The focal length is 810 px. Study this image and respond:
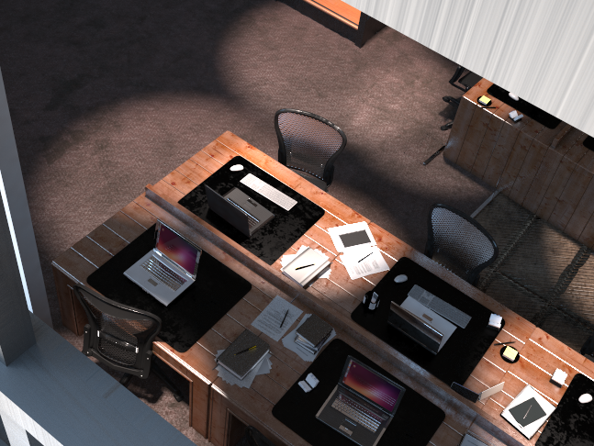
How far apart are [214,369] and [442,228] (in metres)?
1.91

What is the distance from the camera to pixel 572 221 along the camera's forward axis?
692cm

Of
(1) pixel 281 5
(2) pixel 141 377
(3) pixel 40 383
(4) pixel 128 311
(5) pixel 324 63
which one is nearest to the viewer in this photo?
(3) pixel 40 383

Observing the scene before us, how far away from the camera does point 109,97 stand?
24.7 feet

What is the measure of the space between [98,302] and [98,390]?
13.0 feet

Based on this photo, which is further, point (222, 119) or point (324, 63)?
point (324, 63)

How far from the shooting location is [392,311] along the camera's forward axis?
516 cm

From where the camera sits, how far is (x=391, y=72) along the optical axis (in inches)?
324

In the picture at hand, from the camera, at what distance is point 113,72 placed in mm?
7746

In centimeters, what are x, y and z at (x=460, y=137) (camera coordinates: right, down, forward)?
(147, -77, 723)

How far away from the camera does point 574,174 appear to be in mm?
6627

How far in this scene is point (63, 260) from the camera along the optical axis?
5417 mm

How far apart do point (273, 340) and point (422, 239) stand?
2114mm

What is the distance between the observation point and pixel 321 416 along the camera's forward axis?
4846 millimetres

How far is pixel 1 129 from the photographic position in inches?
86.7

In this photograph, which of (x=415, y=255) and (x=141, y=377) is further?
(x=415, y=255)

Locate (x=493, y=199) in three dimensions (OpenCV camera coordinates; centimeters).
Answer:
(177, -21, 722)

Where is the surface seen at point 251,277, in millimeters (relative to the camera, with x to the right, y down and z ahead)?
(-303, 362, 5476)

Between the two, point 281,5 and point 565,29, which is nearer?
point 565,29

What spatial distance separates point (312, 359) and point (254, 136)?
2.85 m

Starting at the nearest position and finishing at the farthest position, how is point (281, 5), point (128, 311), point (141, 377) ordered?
point (128, 311)
point (141, 377)
point (281, 5)

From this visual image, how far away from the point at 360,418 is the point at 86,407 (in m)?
3.98

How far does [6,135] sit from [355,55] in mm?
6431
